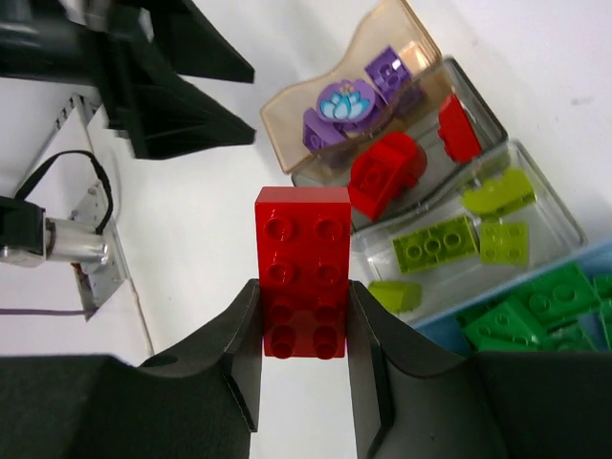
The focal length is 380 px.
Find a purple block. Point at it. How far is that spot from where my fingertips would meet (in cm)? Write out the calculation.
Where the fingertips would meet: pixel (305, 289), depth ≈ 14.9 cm
Purple block: pixel (387, 72), depth ≈ 34.9 cm
Forward = object depth − fingertip depth = 34.9 − 14.9 = 20.0 cm
Right of the fingertips ≈ 7.3 cm
Down from the fingertips ≈ -17.3 cm
Straight-line distance = √(forward² + right² + down²) = √(20.0² + 7.3² + (-17.3)²) = 27.4 cm
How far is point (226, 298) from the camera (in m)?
0.453
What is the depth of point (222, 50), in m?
0.288
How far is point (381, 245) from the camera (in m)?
0.350
